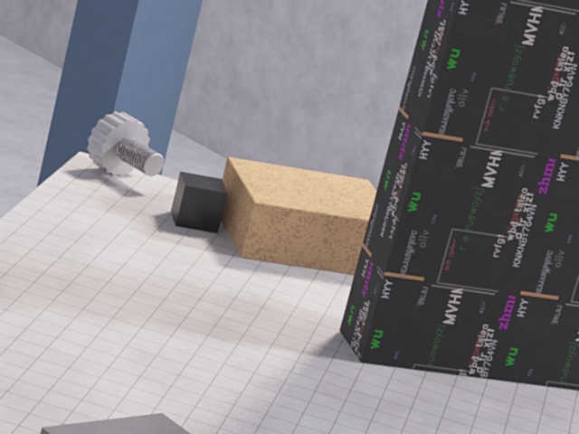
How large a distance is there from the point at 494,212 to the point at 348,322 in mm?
133

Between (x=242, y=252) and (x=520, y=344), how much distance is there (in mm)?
236

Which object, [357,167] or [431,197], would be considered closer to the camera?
[431,197]

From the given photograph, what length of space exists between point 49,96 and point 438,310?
3.597 m

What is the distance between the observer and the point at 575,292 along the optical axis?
1.582 metres

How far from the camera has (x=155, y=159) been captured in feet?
5.865

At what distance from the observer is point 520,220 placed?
155.0 cm

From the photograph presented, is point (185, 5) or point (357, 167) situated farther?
point (357, 167)

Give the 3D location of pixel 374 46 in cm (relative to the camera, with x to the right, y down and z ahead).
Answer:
(17.2, -34.6, 464.3)

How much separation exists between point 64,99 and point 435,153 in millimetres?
1435

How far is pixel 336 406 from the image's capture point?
58.10 inches

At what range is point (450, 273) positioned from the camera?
5.091 ft

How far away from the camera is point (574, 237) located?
156.6 cm

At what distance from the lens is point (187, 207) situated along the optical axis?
173.5 centimetres

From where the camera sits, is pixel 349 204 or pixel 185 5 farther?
pixel 185 5

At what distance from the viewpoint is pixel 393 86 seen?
181.56 inches

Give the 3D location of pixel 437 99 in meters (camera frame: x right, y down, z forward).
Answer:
(0.097, -0.077, 1.503)
